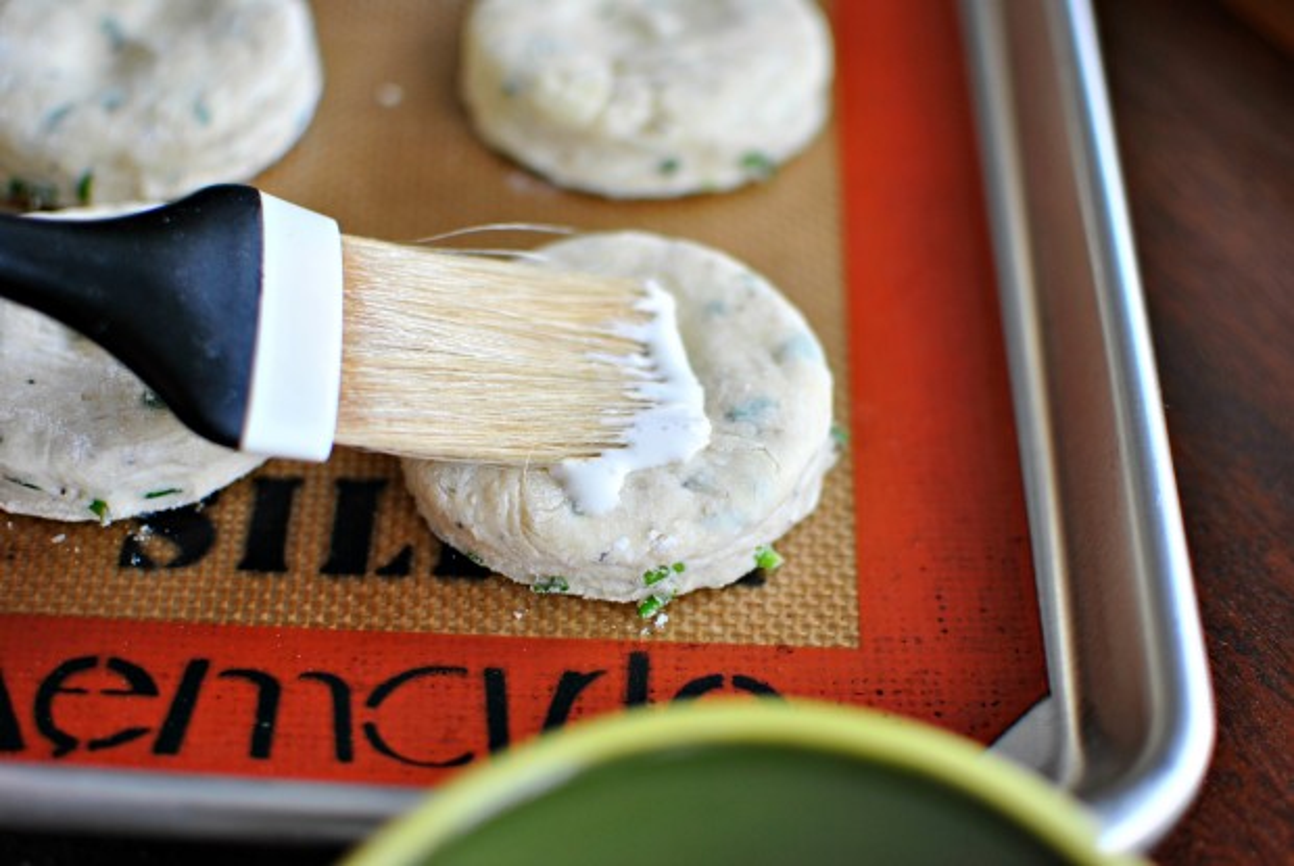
1. From this photo, how wide is the unbaked biscuit dough round at (677,495)? [centimetres] No need to be exact. Write numbers in words.
six centimetres
2. Am I right that the brush bristle is wider than 1 centimetre? (yes/no)
yes
3. how long is the thing, the white brush ferrule
[centimetres] No need to be exact. Write numbers in words.
four centimetres
4. what's the real distance the white brush ferrule at (297,337) to the unbaked biscuit dough round at (677,495)
[centimetres] No need to be exact. Write numbers in words.
seven centimetres
